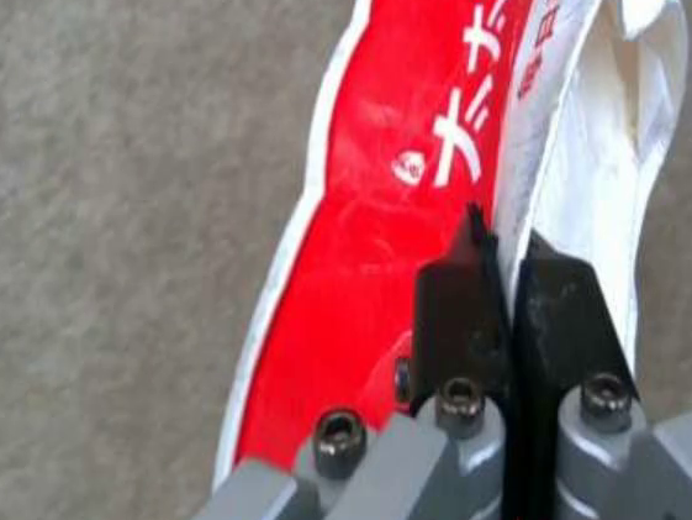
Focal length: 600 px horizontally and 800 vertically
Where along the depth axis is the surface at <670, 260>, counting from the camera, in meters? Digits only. 0.328
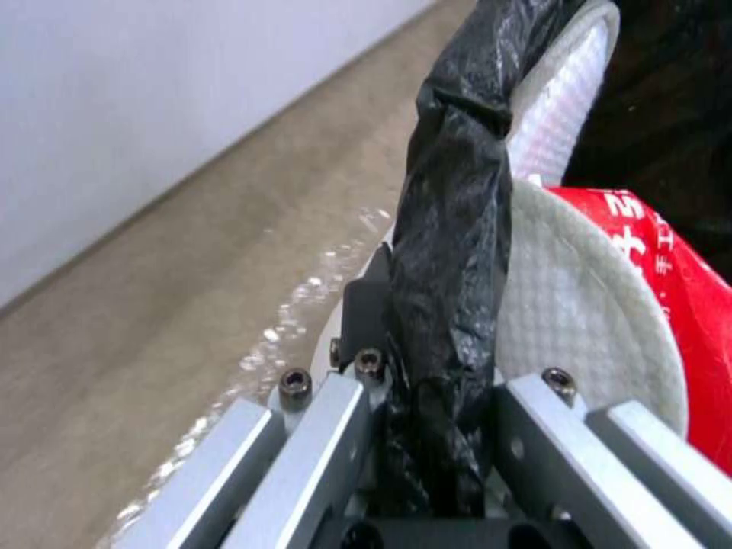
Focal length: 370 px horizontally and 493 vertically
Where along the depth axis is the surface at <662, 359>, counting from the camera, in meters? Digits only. 0.106
